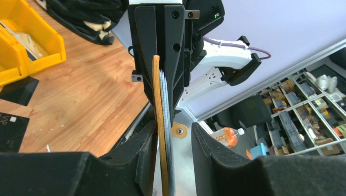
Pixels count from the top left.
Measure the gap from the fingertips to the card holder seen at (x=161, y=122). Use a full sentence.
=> The distance from the fingertips to the card holder seen at (x=161, y=122) is 24 millimeters.
